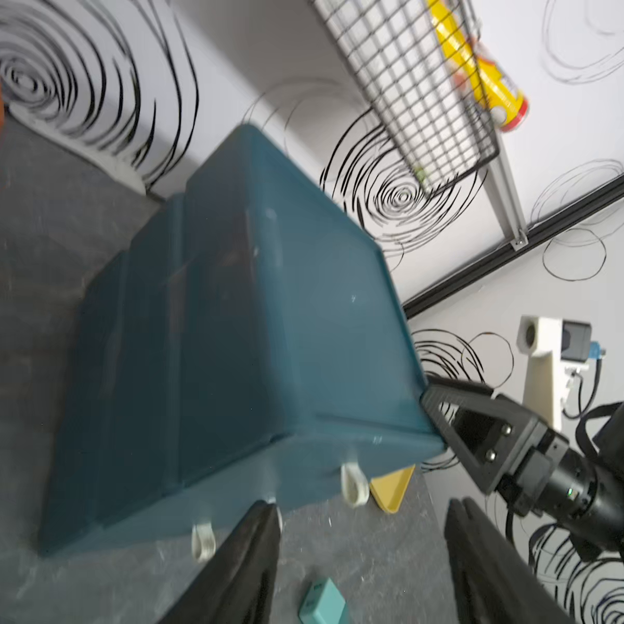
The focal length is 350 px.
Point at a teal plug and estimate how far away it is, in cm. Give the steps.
Location: (322, 602)
Edges: (301, 599), (345, 599)
Size in the image = 345 − 301 = 44 px
Real size ≈ 4.6 cm
Depth = focal length × real size ÷ size in the image = 350 × 4.6 ÷ 44 = 36.6 cm
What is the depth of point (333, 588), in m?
0.375
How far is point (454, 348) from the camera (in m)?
0.849
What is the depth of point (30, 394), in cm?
25.7
